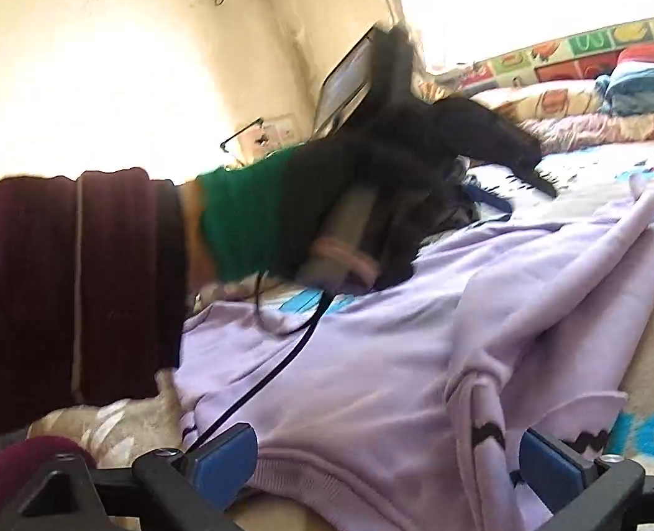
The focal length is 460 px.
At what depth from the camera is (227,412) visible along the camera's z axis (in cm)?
29.3

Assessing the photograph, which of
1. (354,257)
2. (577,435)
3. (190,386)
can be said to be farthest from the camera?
(190,386)

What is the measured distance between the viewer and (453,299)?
33.9cm

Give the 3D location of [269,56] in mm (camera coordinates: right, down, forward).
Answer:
(-339, -1156, 2358)

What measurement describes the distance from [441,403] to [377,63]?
198mm

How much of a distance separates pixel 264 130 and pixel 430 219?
2048mm

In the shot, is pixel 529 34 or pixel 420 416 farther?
pixel 529 34

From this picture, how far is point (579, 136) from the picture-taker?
3.716ft

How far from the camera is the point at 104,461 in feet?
1.077

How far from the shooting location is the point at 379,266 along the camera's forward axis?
25.7 cm

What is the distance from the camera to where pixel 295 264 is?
0.260 m

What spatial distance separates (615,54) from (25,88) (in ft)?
7.623

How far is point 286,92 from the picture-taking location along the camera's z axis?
2.411m

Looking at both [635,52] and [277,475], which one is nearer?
[277,475]

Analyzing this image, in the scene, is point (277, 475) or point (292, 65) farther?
point (292, 65)

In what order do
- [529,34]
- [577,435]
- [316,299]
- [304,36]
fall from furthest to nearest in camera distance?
[304,36], [529,34], [316,299], [577,435]

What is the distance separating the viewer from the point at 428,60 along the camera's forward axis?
175.3 centimetres

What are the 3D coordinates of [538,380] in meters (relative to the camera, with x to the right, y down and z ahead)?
(0.102, 0.055, 0.202)

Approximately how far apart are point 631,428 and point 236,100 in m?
2.316

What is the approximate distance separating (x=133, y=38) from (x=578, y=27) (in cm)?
192.8

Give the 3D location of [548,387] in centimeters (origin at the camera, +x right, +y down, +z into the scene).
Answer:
(10.4, 5.6, 19.4)

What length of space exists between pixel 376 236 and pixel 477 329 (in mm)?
75

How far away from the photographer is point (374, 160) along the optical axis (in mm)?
250
